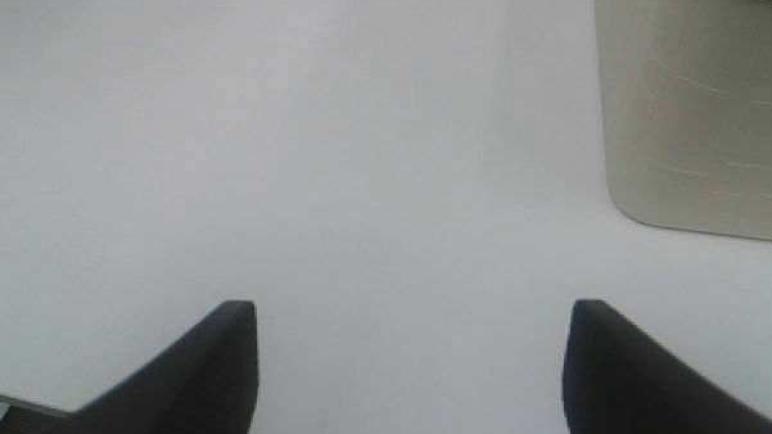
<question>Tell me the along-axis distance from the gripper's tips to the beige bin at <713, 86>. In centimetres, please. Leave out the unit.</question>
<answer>22.3</answer>
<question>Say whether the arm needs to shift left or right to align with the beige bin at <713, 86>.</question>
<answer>right</answer>
